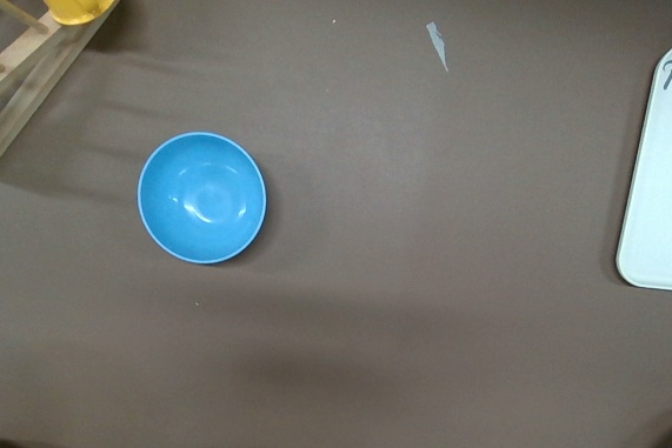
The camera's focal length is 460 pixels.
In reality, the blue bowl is 133 mm wide.
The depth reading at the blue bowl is 509 mm.
